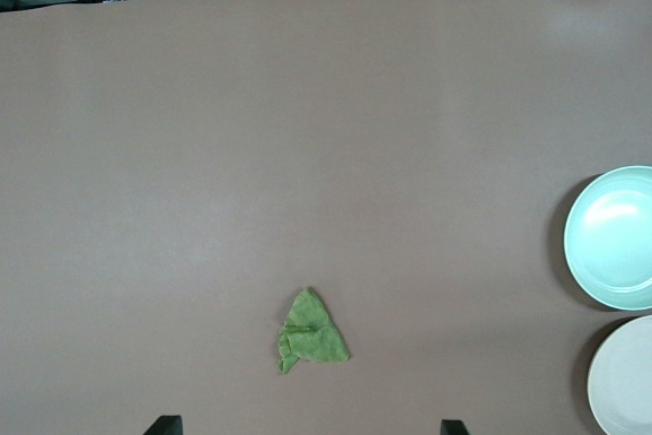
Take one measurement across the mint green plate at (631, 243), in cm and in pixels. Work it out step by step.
Real size ≈ 19.6 cm
Edge pixels: (630, 166), (630, 309)
Apparent size = 309 − 166 = 143 px
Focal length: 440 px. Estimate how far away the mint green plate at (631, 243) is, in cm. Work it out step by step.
Depth = focal length × real size ÷ apparent size = 440 × 19.6 ÷ 143 = 60.3 cm
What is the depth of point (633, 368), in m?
0.622
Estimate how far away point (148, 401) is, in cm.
62.2
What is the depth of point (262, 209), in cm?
61.1
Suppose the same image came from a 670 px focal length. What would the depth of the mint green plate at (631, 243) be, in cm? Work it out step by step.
Depth = focal length × real size ÷ apparent size = 670 × 19.6 ÷ 143 = 91.8 cm
